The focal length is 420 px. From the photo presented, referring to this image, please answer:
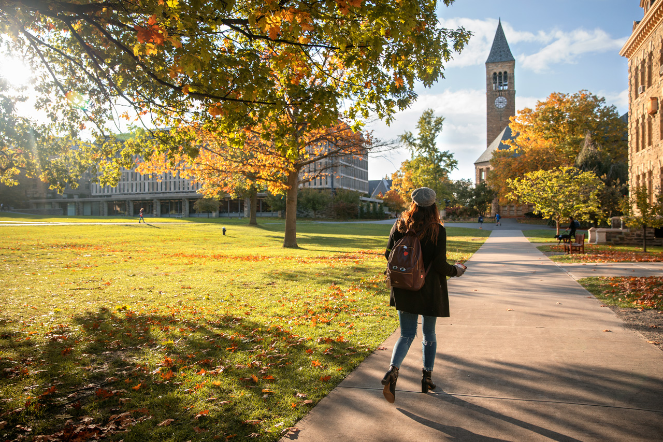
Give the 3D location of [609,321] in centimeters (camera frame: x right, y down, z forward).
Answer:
(408, 147, 618)

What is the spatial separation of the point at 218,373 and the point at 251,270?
8.32m

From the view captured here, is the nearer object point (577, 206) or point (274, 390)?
point (274, 390)

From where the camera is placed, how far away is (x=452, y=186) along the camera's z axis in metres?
63.4

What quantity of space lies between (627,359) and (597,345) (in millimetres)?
527

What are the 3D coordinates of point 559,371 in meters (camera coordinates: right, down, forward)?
(2.32, 1.53, 4.29)

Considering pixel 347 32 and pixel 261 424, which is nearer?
pixel 261 424

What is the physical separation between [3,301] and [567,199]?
77.1 ft

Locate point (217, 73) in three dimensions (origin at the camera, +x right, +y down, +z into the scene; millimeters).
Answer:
(-1644, -2134, 6094)

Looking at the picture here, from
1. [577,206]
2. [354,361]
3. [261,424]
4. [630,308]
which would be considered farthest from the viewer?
[577,206]

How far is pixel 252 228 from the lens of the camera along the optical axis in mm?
37094

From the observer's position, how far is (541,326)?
601 cm

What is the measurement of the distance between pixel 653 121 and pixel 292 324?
22479 mm

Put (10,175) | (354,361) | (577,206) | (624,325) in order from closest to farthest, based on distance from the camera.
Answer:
1. (354,361)
2. (624,325)
3. (10,175)
4. (577,206)

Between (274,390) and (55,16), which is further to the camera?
(55,16)

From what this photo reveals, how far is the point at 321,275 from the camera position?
11.4m

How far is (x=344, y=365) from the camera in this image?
14.9 ft

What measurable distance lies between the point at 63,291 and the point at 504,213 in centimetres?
7044

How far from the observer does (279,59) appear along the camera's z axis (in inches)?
241

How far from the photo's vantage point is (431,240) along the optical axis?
147 inches

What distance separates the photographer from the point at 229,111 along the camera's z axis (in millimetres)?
6516

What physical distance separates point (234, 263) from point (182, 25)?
33.1 feet

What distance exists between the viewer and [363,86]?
9359 millimetres
